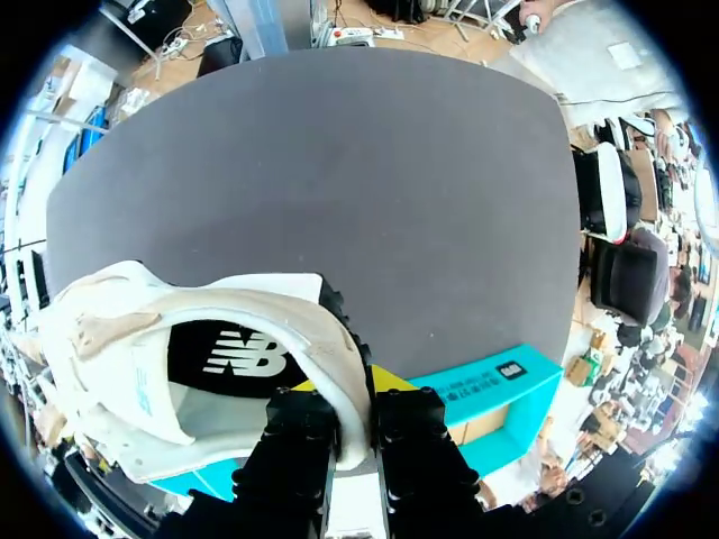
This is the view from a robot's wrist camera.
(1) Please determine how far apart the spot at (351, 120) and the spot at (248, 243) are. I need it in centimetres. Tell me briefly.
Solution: ~25.4 cm
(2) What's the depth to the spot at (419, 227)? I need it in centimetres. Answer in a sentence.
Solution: It's roughly 37.0 cm from the lens.
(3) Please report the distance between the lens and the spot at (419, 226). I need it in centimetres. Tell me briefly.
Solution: About 37.0 cm.
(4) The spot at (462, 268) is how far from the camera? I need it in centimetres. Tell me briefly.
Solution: Approximately 39.4 cm.
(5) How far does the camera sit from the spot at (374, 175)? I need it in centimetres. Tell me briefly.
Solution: 34.6 cm.
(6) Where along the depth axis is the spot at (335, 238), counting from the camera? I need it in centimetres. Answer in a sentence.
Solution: I'd say 35.8 cm.
